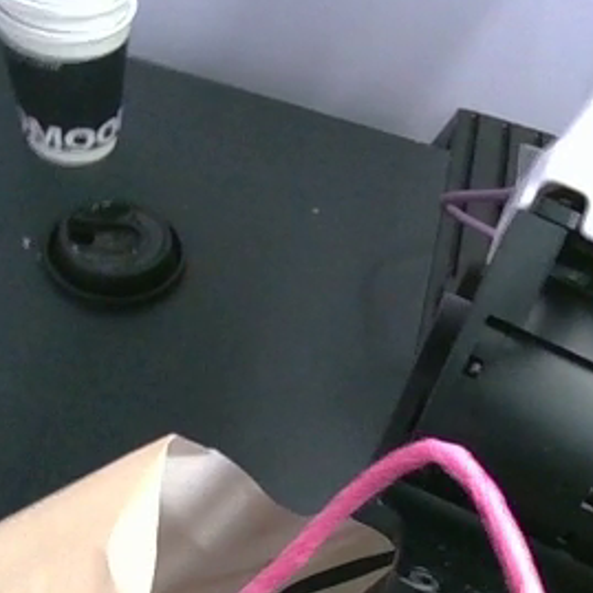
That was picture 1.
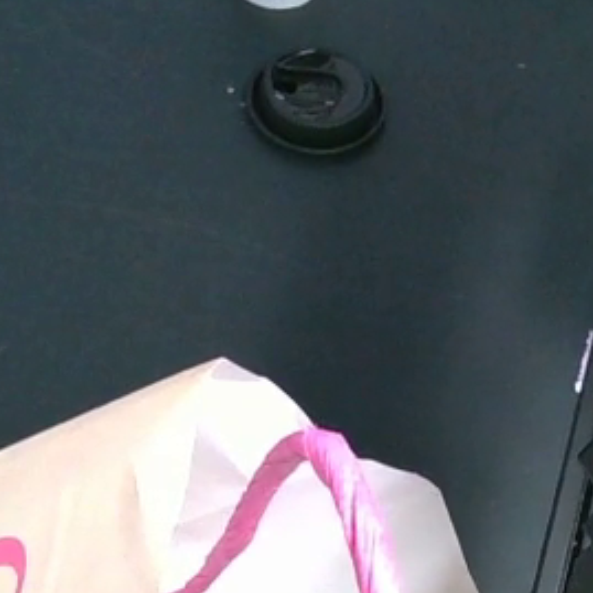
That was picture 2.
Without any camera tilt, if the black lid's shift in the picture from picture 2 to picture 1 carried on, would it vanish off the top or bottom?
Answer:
Bottom
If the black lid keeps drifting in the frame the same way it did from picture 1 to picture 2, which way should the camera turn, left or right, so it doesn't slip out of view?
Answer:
Right
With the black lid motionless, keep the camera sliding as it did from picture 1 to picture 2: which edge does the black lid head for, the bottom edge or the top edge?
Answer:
The top edge
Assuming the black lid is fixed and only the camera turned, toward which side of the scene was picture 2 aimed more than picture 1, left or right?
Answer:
Left
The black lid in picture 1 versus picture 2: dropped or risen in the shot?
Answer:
Dropped
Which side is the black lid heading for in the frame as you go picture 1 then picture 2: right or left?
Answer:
Right
